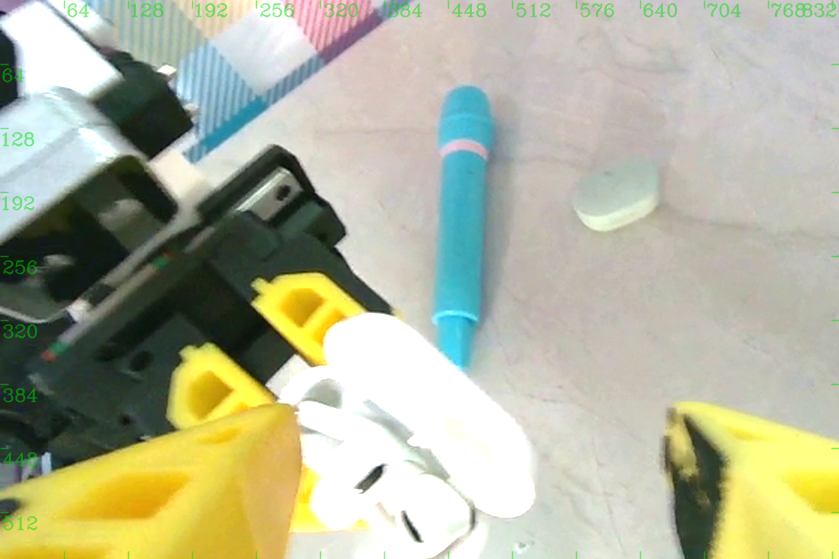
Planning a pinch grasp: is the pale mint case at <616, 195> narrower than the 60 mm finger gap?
Yes
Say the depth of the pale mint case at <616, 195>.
Roughly 389 mm from the viewpoint.
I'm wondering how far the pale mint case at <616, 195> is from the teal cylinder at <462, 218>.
Somewhere around 108 mm.
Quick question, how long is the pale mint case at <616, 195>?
It's 58 mm long.
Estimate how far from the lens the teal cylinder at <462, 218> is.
About 421 mm from the camera.
